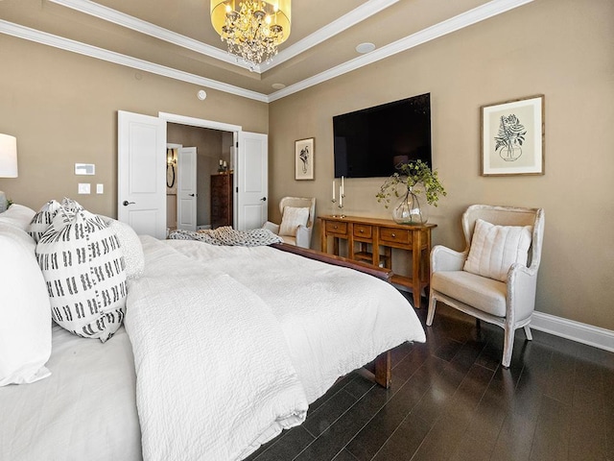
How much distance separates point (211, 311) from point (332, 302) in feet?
1.65

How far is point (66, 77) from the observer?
335cm

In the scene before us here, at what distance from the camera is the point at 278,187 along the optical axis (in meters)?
5.19

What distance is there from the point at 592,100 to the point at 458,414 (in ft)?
8.10

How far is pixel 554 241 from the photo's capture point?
8.02ft

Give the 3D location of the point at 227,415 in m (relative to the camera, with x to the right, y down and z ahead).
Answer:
(-0.21, 0.50, 0.80)

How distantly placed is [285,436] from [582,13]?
354 centimetres

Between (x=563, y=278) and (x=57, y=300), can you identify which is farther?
(x=563, y=278)

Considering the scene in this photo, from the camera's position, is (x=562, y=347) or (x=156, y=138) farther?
(x=156, y=138)

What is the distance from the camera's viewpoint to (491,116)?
2.72 m

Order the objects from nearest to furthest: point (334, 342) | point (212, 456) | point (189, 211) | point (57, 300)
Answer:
point (212, 456) < point (57, 300) < point (334, 342) < point (189, 211)

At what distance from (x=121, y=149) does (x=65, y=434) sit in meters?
3.75

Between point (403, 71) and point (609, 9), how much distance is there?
166 centimetres

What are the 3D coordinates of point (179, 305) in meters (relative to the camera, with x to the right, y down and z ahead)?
(-0.43, 0.26, 1.01)

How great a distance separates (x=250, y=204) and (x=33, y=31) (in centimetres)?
318

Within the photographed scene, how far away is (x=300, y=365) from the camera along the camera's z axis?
1.08m

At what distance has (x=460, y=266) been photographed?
106 inches

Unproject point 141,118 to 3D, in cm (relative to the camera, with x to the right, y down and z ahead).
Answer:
(-211, -143, 378)

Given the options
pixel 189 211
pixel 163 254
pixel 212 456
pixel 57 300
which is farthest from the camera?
pixel 189 211

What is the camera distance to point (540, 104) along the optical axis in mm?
2443

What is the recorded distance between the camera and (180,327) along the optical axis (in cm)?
90

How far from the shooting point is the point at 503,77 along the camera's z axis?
265 centimetres

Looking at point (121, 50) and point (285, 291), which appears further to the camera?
point (121, 50)
